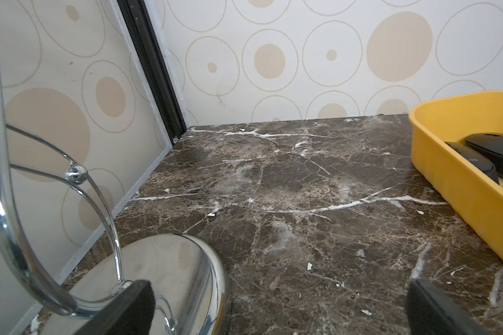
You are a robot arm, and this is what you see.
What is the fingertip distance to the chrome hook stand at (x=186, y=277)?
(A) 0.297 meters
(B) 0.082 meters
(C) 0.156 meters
(C)
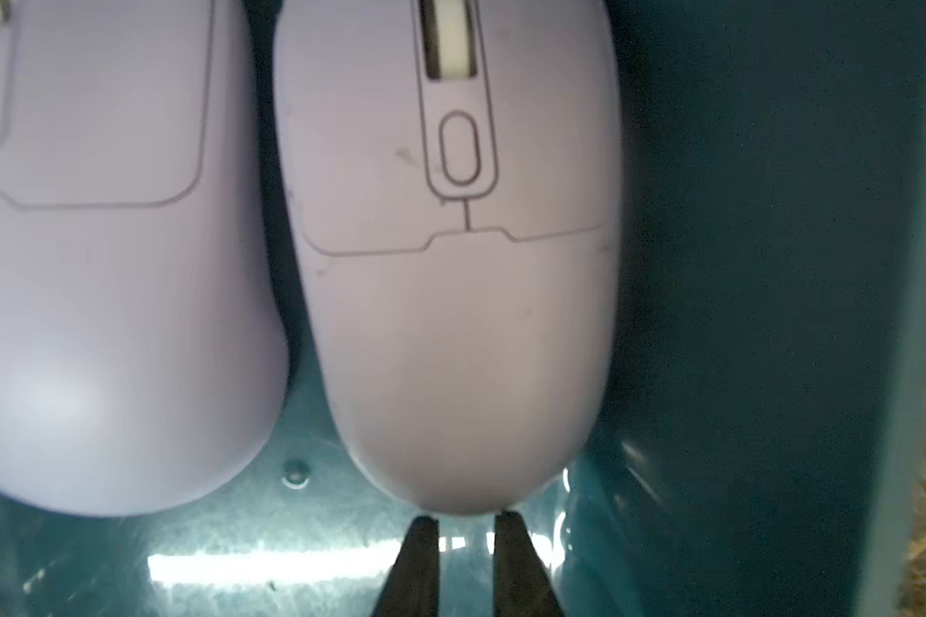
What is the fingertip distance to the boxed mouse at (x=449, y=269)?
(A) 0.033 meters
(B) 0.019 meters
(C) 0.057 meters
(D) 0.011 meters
(C)
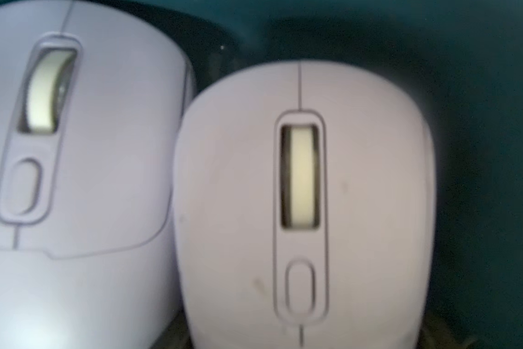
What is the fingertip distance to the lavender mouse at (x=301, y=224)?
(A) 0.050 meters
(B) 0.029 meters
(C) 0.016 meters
(A)
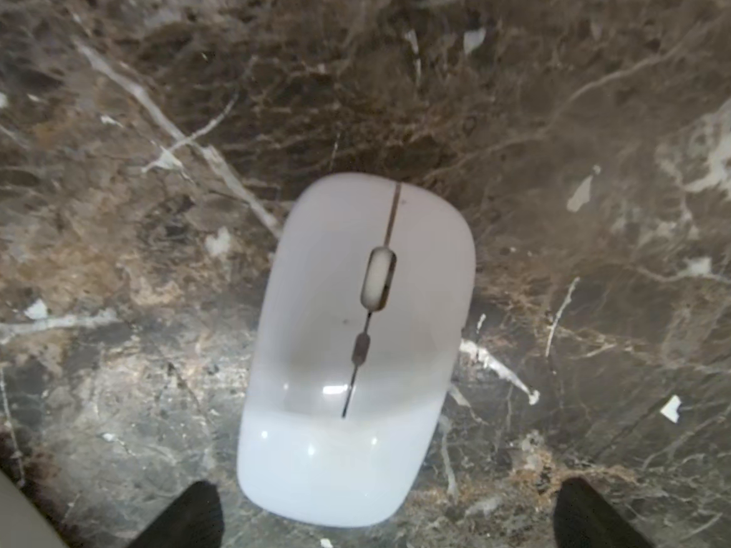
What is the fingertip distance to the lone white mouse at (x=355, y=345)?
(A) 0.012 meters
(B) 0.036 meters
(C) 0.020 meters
(B)
